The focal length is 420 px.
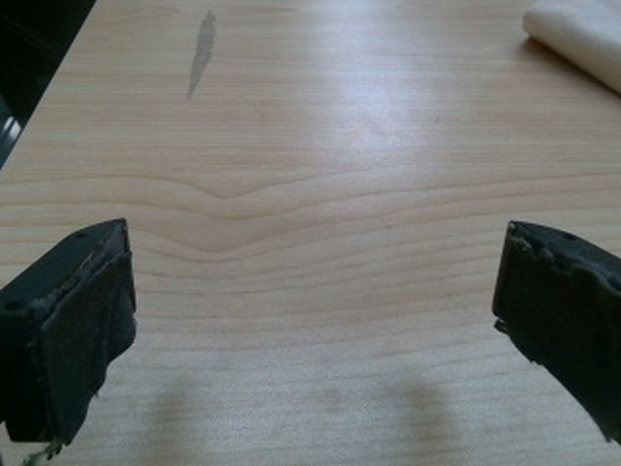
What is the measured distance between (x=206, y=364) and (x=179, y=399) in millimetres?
11

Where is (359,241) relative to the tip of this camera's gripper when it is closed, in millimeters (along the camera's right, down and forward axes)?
(18, -5, 33)

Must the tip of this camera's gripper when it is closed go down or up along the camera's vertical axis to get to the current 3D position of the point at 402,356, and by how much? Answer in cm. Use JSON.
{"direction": "down", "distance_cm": 2.7}

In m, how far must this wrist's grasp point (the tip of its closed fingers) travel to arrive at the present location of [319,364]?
0.03

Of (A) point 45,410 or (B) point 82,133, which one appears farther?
(B) point 82,133

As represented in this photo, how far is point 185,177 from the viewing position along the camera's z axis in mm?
161

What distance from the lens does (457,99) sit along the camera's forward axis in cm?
20.5

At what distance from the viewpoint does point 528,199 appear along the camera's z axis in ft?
0.54

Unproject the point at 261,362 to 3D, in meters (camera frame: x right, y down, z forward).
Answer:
(-0.014, 0.036, 0.117)

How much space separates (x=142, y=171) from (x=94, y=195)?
0.80 inches

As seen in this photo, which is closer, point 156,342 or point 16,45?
point 156,342

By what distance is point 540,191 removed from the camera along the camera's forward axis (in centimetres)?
16.9

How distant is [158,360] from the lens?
11.4 cm

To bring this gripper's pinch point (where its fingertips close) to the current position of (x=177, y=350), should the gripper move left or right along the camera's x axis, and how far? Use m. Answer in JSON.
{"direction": "left", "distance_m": 0.037}

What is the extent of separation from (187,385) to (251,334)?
0.02 metres

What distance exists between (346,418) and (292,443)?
1.5cm

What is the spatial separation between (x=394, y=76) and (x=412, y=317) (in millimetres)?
135

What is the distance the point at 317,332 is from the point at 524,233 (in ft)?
0.20

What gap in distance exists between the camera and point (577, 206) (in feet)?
0.54

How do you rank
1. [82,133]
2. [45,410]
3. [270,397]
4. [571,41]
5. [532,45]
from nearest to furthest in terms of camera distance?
[45,410] → [270,397] → [82,133] → [571,41] → [532,45]

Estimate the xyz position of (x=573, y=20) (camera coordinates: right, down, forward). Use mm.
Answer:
(126, -102, 214)

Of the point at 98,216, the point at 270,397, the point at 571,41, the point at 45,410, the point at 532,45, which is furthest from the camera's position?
the point at 532,45

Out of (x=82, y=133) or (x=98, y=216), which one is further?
(x=82, y=133)

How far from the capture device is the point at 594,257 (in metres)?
0.08

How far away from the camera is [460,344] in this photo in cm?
12.6

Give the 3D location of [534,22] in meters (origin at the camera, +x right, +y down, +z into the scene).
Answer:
(0.113, -0.107, 0.223)

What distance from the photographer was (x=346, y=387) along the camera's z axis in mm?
115
